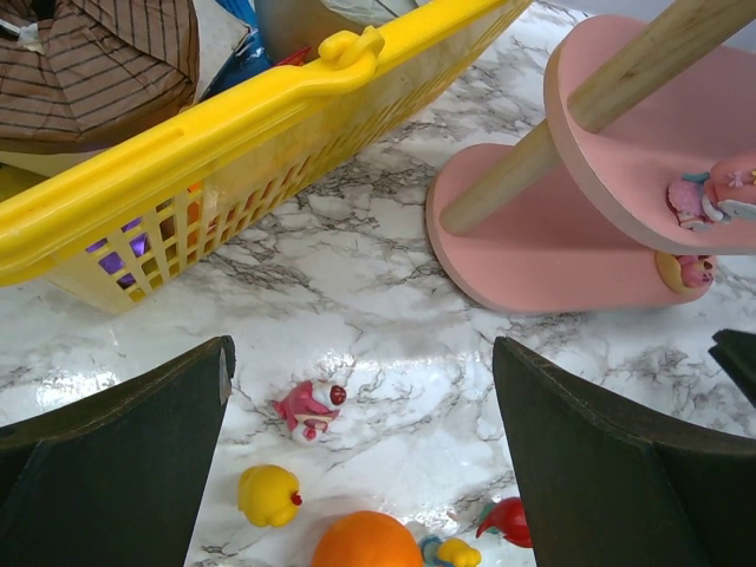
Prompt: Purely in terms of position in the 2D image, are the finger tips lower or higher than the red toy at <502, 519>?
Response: The finger tips are higher in the 2D image.

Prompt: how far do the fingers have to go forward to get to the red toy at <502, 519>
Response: About 1.2 centimeters.

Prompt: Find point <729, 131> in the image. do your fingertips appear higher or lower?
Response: In the image, the fingertips appear lower than point <729, 131>.

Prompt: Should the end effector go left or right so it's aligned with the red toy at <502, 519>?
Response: My answer: right.

